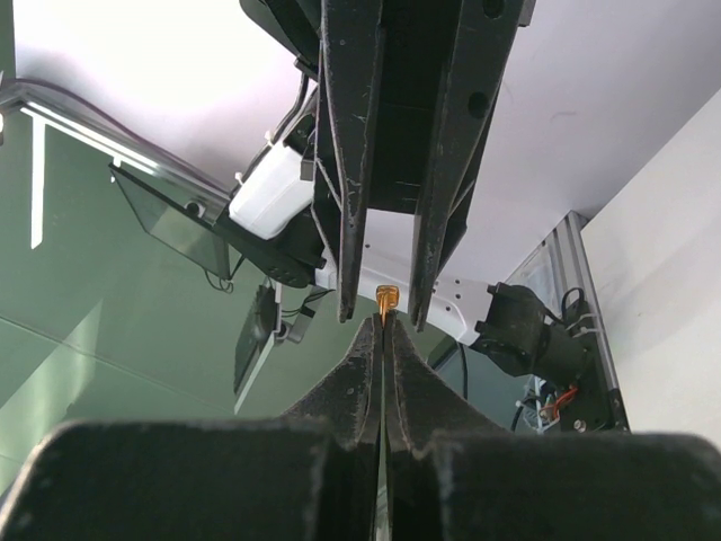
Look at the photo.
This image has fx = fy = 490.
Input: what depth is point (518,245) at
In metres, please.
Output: It's roughly 0.853 m from the lens.
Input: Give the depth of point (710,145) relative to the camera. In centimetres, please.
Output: The camera is 54.0 cm from point (710,145).
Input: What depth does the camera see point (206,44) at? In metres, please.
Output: Depth: 0.732 m.
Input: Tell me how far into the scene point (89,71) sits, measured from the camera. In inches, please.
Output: The depth is 32.0 in.
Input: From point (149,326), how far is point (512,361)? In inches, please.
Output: Close to 51.7 in.
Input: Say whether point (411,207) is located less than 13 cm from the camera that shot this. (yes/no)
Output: no
